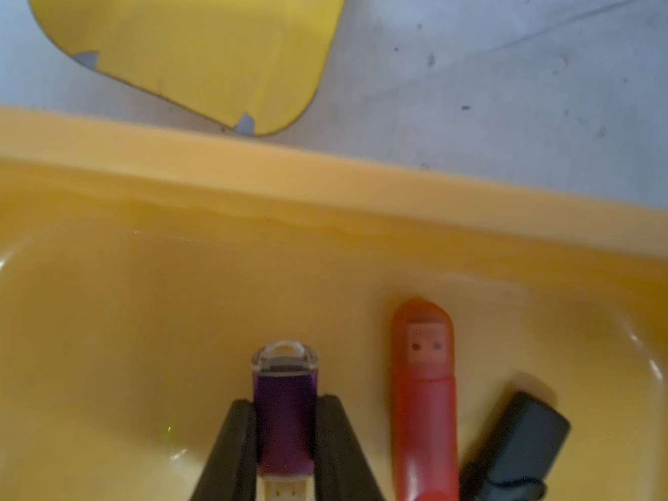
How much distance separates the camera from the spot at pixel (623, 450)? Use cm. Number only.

13.1

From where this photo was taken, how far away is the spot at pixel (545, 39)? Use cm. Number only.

11.3

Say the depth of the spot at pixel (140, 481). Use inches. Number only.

4.1

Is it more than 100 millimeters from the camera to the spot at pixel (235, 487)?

no

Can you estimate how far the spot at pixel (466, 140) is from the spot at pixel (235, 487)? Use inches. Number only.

4.2

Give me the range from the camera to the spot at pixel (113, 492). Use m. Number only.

0.102

